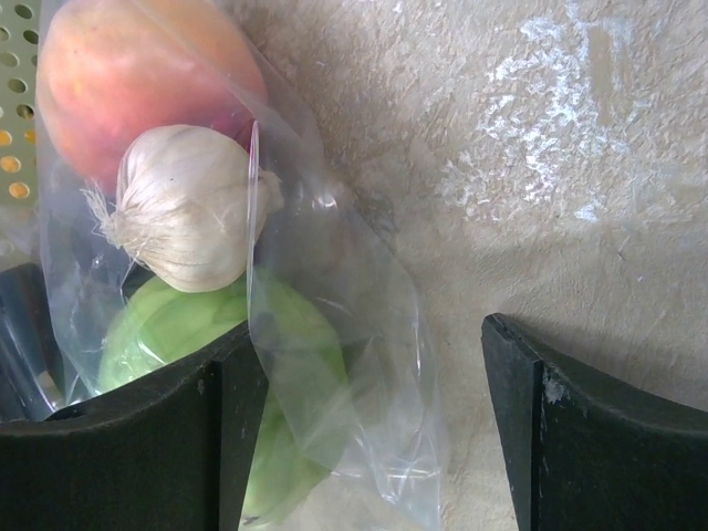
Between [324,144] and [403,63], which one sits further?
[324,144]

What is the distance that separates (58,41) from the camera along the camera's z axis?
15.5cm

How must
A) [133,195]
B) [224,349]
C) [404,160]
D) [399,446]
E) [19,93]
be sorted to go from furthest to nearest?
[19,93] > [399,446] > [404,160] > [133,195] > [224,349]

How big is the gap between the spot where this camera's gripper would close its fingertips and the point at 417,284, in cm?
2.6

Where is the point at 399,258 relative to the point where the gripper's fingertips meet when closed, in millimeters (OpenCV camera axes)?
(9, -20, 20)

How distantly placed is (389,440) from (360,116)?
11.9 cm

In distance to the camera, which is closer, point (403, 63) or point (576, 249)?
point (576, 249)

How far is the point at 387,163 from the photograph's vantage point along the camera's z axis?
163mm

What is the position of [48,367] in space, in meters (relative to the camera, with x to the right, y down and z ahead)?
(-0.137, 0.046, 0.220)

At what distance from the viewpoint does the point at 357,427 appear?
0.565 feet

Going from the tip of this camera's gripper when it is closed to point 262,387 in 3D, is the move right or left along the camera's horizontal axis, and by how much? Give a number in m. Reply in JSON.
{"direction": "left", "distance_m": 0.033}

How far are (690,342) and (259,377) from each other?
11.2 centimetres

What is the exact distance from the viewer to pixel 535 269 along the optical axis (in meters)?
0.14

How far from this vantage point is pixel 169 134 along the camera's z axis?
140 millimetres

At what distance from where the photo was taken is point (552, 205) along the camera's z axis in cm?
12.8

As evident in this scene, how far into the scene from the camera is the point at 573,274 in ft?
0.42

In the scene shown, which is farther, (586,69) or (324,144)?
(324,144)

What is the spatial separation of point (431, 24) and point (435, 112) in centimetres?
2.5

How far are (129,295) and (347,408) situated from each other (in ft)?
0.27

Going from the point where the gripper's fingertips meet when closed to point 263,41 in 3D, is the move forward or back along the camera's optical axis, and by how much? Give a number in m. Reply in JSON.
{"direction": "forward", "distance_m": 0.042}

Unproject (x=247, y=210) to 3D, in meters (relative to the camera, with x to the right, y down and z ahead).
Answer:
(-0.031, -0.016, 0.141)

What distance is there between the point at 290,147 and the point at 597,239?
10.0 centimetres

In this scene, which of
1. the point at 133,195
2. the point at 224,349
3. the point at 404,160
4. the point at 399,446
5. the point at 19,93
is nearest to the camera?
the point at 224,349

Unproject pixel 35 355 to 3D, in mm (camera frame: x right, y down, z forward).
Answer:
(-142, 40, 219)

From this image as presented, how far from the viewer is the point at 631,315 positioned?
0.393 ft

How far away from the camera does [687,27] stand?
0.323 feet

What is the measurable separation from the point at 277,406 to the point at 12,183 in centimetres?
21.5
